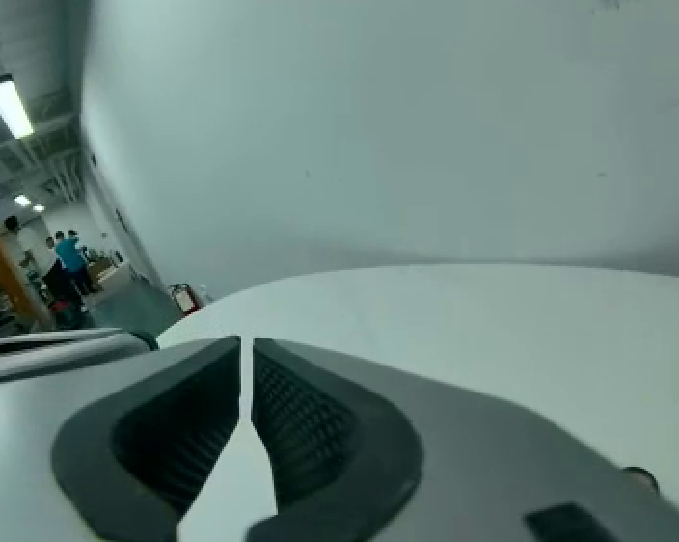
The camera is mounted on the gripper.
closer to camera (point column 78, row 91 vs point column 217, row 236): point column 217, row 236
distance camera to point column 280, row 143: 61.4 centimeters
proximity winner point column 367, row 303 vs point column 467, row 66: point column 467, row 66
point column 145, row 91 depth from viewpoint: 85.0 centimeters
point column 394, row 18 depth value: 33.2 centimeters
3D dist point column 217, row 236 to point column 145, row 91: 69.6 centimeters
